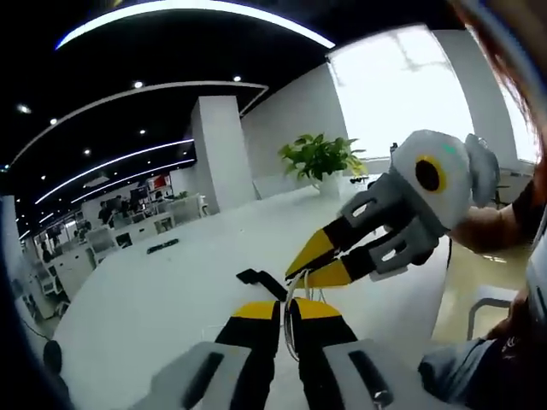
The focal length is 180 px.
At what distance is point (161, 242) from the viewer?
676 mm

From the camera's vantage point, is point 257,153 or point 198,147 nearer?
point 198,147

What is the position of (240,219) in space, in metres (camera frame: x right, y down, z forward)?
(-0.181, 0.021, 0.787)

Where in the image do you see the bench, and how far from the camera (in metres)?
(154, 289), 0.299 metres

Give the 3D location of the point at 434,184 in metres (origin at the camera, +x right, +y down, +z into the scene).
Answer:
(0.113, -0.022, 0.095)

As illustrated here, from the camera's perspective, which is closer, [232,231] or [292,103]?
[232,231]

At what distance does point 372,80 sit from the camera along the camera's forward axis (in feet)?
5.26

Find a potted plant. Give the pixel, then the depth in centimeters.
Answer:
(323, 159), 82.8 centimeters

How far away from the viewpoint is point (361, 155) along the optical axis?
2.17 m

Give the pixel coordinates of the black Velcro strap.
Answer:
(259, 279)

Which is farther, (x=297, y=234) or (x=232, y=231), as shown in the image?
(x=232, y=231)

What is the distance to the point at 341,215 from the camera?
0.511ft

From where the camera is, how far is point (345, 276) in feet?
0.44

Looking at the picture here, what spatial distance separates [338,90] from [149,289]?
281.0cm

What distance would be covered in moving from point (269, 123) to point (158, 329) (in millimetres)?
3625

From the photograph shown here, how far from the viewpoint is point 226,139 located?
267.5cm

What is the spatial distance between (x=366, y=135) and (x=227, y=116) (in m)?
2.21

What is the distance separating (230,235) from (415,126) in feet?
7.30

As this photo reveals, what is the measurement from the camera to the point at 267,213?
0.80 meters

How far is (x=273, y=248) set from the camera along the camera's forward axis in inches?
16.50
